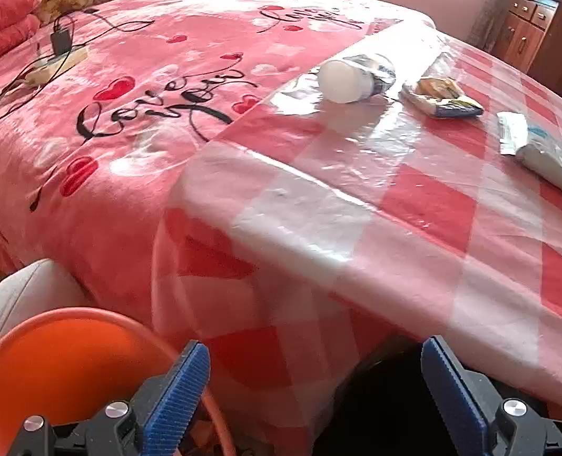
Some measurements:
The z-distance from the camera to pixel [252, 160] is 18.8 centimeters.
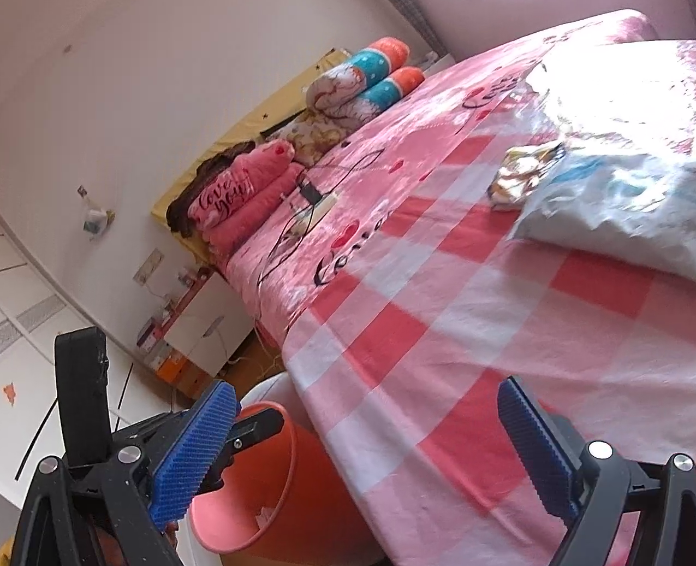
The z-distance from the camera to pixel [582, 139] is 21.5 centimeters.
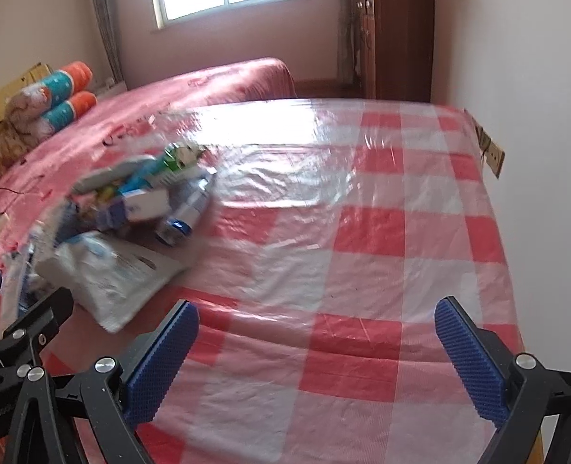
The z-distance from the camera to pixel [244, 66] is 134.8 centimeters.
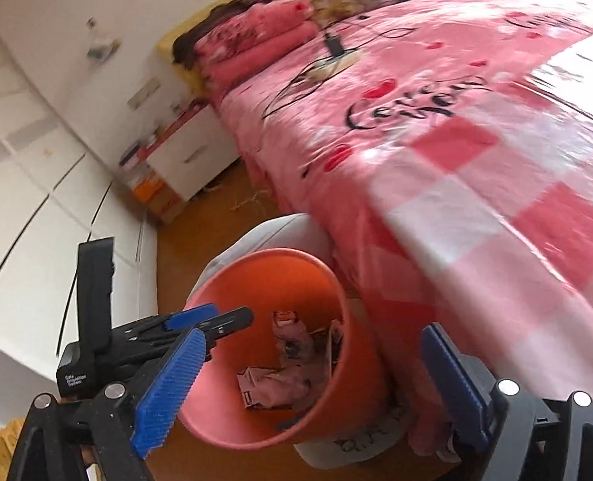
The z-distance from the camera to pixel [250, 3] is 124.8 centimeters.
